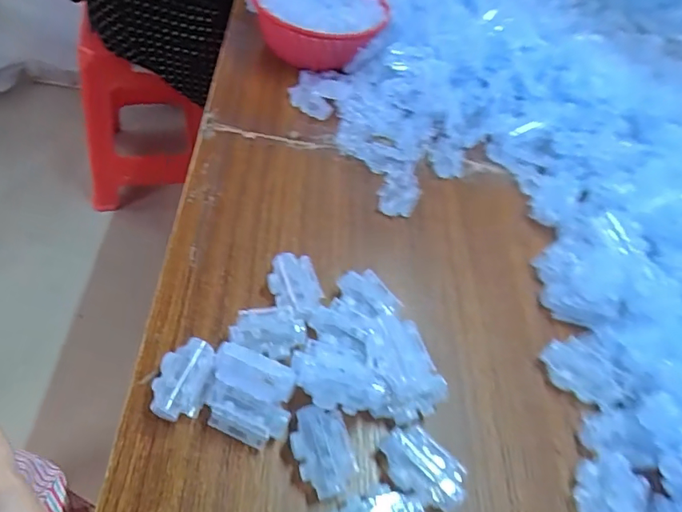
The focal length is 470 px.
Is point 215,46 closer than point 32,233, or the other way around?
point 215,46

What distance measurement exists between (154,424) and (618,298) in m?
0.46

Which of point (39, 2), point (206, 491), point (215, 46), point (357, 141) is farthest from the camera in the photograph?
point (39, 2)

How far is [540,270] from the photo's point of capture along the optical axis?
0.56 meters

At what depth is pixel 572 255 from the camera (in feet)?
1.80

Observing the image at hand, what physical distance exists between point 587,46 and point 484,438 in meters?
0.57

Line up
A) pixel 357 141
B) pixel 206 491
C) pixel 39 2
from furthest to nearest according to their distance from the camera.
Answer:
pixel 39 2, pixel 357 141, pixel 206 491

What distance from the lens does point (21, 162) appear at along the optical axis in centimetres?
122.2

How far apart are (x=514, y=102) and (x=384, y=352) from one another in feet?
1.47

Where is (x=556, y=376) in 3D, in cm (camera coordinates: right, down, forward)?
(19.9, 11.5, 48.3)

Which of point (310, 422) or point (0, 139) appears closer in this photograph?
point (310, 422)

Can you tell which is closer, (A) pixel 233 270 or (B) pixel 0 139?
(A) pixel 233 270

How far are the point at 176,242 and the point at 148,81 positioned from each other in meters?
0.70

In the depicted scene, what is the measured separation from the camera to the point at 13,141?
1.23m

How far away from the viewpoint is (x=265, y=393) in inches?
14.98

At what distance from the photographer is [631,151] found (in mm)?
652

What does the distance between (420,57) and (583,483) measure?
539mm

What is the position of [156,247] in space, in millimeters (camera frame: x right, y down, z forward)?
(-508, -23, 1239)

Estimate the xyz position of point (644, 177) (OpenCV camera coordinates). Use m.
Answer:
(0.348, -0.091, 0.620)

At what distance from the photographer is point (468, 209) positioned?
612 millimetres

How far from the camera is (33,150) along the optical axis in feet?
4.03

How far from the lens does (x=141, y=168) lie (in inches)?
48.00

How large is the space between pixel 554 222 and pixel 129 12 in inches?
32.16
